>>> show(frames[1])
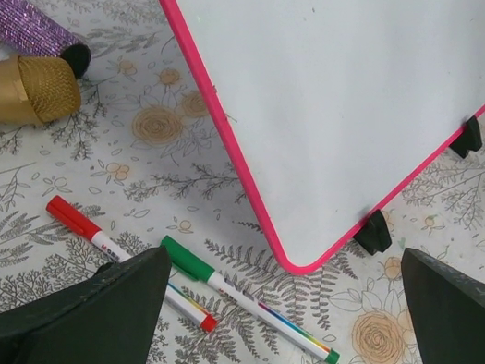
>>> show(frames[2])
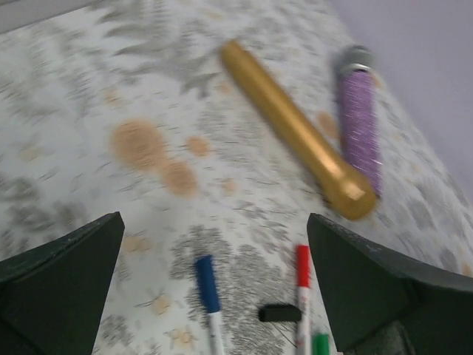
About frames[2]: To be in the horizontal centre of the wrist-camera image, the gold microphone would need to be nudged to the left.
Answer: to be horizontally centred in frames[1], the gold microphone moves right.
